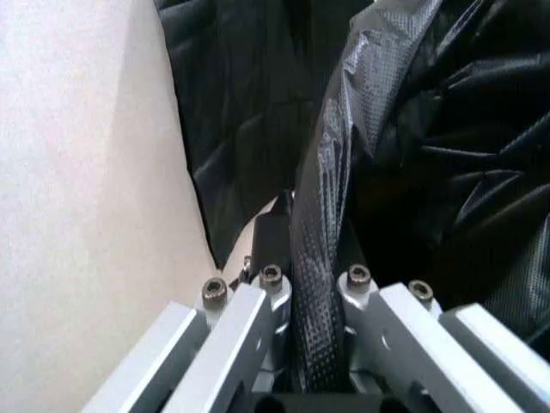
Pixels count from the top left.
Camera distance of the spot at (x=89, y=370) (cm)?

I'd estimate 40.1 centimeters.

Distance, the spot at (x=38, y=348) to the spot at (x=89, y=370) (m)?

Best guess: 0.072 meters.

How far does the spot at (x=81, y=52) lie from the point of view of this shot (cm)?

Depth: 28.4 centimeters.

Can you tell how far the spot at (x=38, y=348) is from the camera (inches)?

Roughly 14.0 inches.

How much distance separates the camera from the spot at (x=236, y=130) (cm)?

Depth: 37.5 centimeters.

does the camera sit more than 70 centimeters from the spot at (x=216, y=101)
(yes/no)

no

